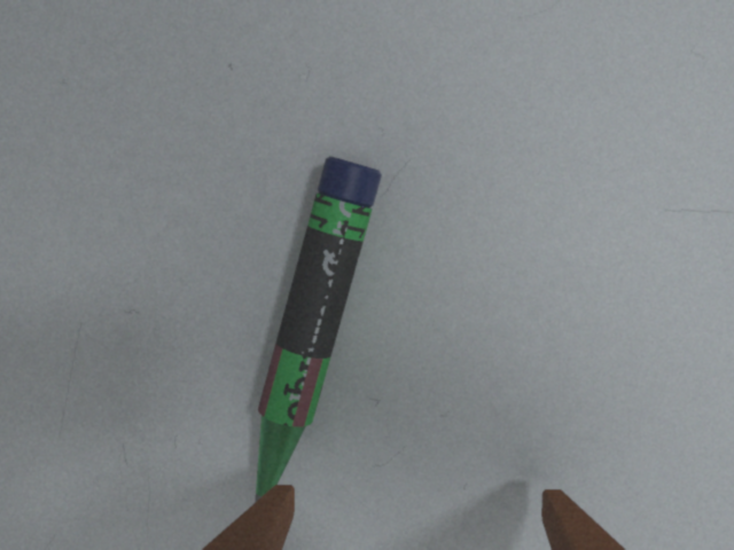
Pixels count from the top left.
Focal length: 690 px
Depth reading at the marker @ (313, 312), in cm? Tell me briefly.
From where the picture was taken, the marker @ (313, 312) is about 18.7 centimeters away.
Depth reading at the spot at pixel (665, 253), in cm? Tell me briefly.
From where the picture was taken, the spot at pixel (665, 253) is about 17.1 centimeters away.
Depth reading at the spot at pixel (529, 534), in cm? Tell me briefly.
From where the picture was taken, the spot at pixel (529, 534) is about 18.5 centimeters away.
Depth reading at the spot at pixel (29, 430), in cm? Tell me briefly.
From where the picture was taken, the spot at pixel (29, 430) is about 24.1 centimeters away.
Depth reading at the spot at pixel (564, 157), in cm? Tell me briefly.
From where the picture was taken, the spot at pixel (564, 157) is about 17.9 centimeters away.
